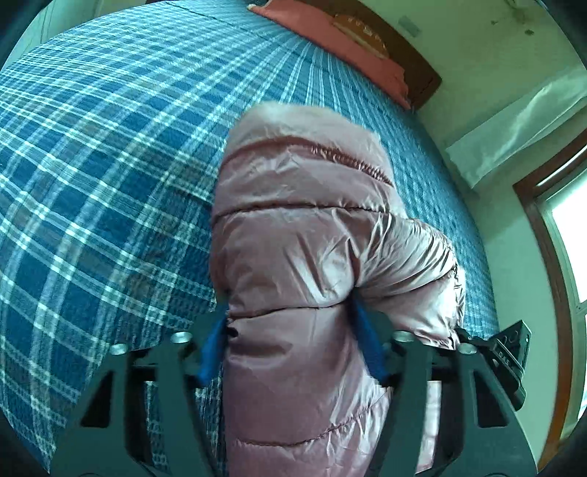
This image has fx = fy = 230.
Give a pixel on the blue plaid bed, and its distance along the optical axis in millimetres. (x=110, y=154), 120 mm
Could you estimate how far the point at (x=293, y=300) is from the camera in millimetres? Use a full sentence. The point at (x=293, y=300) lies at roughly 89 mm from the camera.
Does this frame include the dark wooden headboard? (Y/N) Y
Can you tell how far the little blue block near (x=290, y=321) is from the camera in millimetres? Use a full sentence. I don't see a little blue block.
